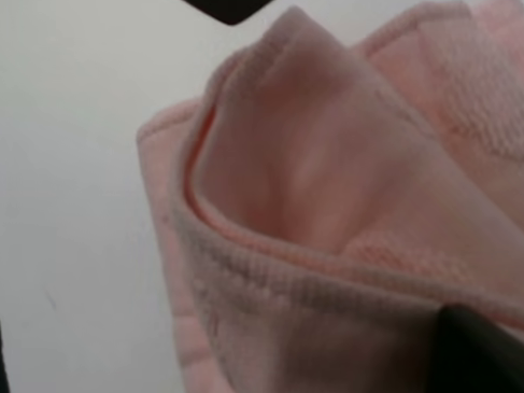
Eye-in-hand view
Q1. How far must I translate sideways so my jaws align with the pink towel at pixel x=340, y=193?
[a] right by 1.3 inches
[b] left by 1.3 inches
A1. a

Q2. How far ahead of the fingertips is the pink towel at pixel x=340, y=193, measured along the gripper's pointing direction?
[a] 0.9 inches
[b] 1.7 inches
[c] 0.4 inches
A2. b

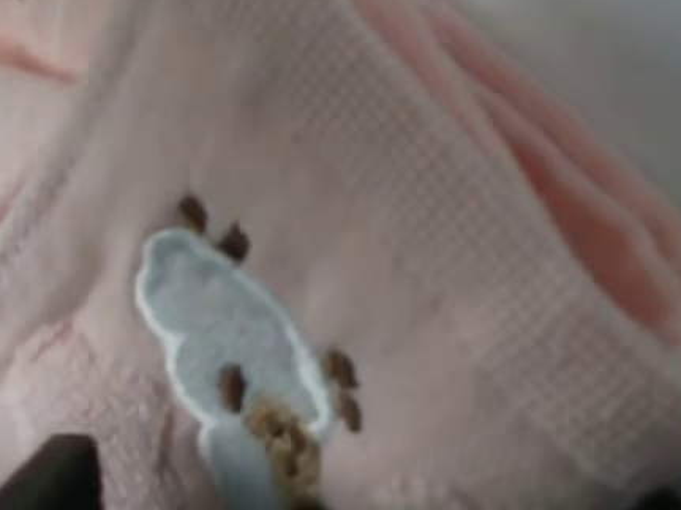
Q3. How far must I translate sideways so my jaws align with the cloth at pixel x=275, y=92 (inches)?
A3. Left by 0.2 inches

